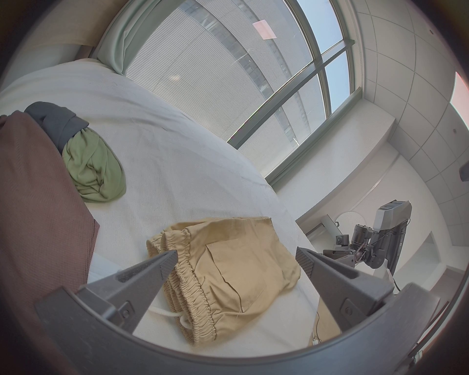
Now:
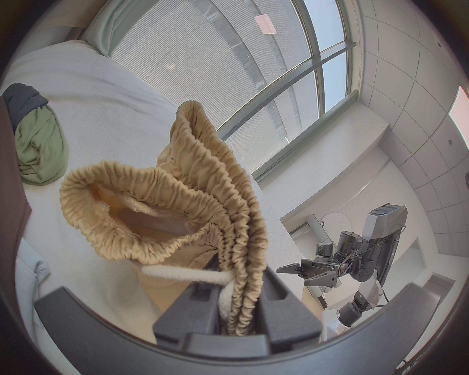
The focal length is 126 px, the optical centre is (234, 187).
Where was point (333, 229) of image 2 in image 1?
[348, 228]
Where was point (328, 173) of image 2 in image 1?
[340, 173]
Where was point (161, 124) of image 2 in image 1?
[187, 140]
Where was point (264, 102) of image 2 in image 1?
[272, 110]
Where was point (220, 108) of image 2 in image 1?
[232, 118]
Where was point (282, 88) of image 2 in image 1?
[288, 94]
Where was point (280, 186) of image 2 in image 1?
[293, 189]
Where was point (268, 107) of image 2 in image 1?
[276, 113]
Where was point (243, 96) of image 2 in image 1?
[252, 105]
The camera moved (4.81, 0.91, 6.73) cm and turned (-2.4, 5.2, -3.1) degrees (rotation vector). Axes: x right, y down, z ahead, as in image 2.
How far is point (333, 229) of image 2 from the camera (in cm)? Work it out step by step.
Same point in image 1: (348, 228)
Lens distortion: too large to triangulate
Depth by eye ~ 201.7 cm
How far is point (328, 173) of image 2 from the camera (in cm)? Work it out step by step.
Same point in image 1: (340, 173)
Lens distortion: too large to triangulate
Depth by eye ~ 168.7 cm
